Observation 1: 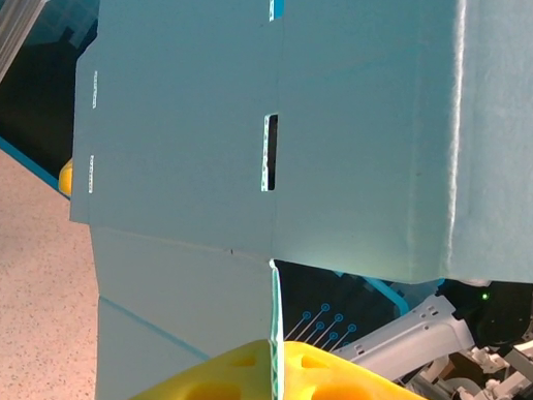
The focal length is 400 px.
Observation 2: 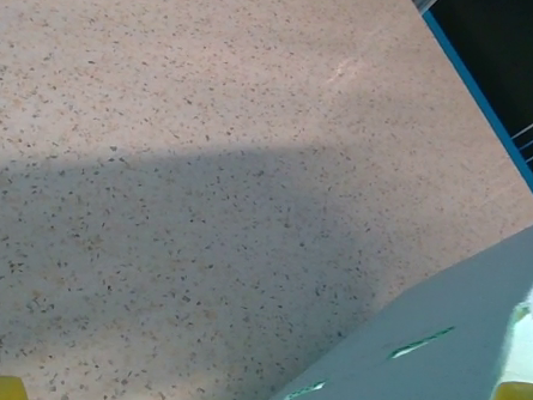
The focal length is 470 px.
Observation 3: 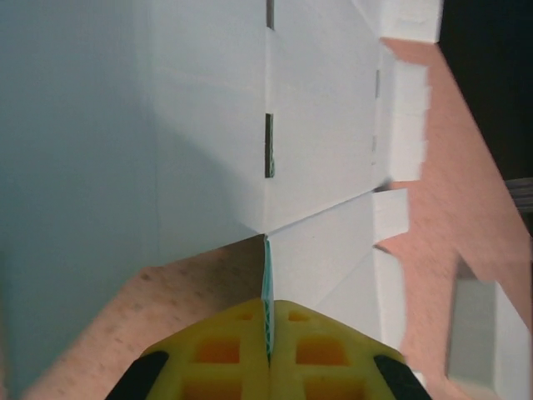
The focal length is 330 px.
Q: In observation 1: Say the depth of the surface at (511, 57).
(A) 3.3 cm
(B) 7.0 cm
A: B
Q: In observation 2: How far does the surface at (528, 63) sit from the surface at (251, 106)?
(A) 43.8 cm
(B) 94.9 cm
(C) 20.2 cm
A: A
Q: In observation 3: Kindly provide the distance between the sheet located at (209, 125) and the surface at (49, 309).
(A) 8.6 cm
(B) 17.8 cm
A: A
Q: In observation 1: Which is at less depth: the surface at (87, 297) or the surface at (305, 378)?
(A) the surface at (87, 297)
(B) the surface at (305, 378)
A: B
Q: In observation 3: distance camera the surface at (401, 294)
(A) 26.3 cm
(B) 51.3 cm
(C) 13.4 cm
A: A
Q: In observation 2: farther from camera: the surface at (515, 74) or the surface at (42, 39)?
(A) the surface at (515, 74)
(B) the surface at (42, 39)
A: A
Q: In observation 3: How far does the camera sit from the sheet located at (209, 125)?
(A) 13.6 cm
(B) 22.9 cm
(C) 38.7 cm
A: A
